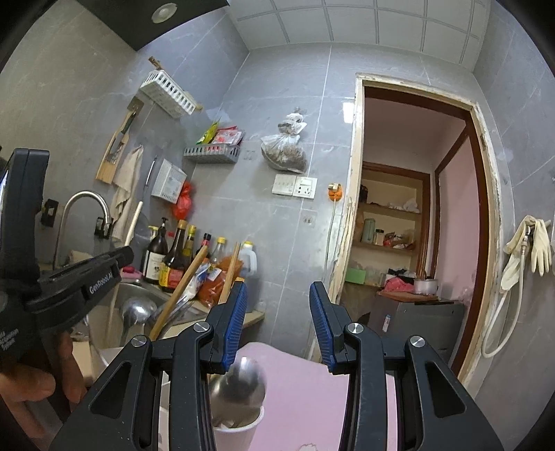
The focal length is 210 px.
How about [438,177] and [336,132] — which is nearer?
[336,132]

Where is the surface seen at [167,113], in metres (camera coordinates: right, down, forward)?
(-0.474, -0.517, 0.740)

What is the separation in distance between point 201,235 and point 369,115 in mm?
1693

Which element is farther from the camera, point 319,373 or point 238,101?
point 238,101

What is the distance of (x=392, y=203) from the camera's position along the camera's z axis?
1952mm

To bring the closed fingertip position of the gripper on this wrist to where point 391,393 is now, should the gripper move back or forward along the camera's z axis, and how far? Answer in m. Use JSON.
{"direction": "forward", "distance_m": 0.131}

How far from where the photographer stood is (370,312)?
4.399 feet

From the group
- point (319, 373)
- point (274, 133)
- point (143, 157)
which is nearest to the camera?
point (319, 373)

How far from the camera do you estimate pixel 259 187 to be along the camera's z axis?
2.855ft

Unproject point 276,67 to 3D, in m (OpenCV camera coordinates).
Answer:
(0.006, -0.996, 1.014)

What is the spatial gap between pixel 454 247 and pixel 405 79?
1.186 metres

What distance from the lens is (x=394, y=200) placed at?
1.954 metres

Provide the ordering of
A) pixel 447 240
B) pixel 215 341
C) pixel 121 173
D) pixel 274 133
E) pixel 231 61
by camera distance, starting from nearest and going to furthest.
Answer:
1. pixel 215 341
2. pixel 121 173
3. pixel 274 133
4. pixel 231 61
5. pixel 447 240

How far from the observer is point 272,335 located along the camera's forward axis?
0.737 metres

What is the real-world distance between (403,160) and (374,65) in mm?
1299

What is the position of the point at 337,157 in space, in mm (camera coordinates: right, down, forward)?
(251, -300, 801)

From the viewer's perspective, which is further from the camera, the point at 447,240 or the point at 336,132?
the point at 447,240

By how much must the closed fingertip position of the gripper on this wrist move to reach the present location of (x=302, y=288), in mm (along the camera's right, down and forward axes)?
(98, 170, 615)

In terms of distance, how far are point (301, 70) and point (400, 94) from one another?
575mm

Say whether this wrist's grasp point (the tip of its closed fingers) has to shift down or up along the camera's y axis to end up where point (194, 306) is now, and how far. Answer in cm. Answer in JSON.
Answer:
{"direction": "down", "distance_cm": 20.3}

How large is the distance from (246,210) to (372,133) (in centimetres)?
168.5

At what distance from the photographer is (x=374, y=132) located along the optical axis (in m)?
1.788

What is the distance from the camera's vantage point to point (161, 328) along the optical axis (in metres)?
0.160

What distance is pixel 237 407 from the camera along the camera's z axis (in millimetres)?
91

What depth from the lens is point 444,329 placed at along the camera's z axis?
817mm

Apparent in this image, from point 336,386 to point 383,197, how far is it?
207.6 centimetres

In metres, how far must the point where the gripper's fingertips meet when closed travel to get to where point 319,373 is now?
0.334
